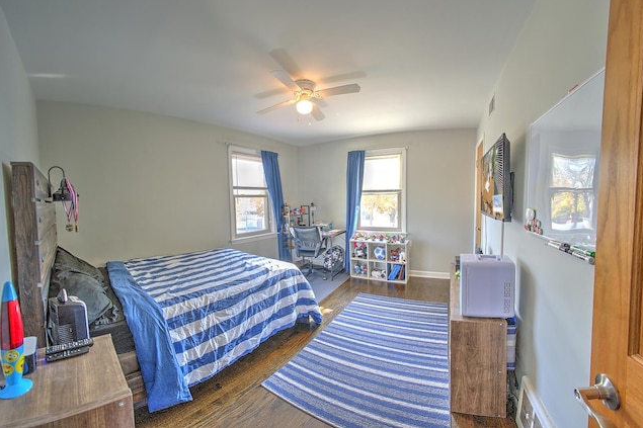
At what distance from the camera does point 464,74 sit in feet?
7.61

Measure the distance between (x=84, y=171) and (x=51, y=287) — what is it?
1.60 m

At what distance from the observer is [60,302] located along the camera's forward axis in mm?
1254

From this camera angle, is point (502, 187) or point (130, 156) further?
point (130, 156)

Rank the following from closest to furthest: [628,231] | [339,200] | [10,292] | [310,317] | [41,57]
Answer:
[628,231]
[10,292]
[41,57]
[310,317]
[339,200]

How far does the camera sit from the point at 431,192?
4350mm

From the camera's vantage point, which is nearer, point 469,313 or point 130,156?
point 469,313

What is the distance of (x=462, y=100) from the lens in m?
2.94

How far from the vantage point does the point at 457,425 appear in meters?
1.58

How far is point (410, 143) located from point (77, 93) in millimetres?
4260

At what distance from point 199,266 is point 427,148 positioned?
148 inches

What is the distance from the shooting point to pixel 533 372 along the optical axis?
1.47m

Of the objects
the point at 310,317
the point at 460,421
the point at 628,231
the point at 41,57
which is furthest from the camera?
the point at 310,317

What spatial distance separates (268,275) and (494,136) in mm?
2547

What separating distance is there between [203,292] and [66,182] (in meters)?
1.24

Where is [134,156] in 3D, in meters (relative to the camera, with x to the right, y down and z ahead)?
(-2.20, -0.68, 3.13)

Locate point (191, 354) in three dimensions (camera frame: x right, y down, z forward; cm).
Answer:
(-89, 97, 184)

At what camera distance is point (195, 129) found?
3665 millimetres

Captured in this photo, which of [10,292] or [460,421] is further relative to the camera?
[460,421]

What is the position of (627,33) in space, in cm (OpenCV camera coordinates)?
(65, -38, 56)

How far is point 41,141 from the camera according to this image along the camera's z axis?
2589 millimetres

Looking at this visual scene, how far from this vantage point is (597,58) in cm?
89

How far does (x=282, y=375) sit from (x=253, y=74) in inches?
96.8
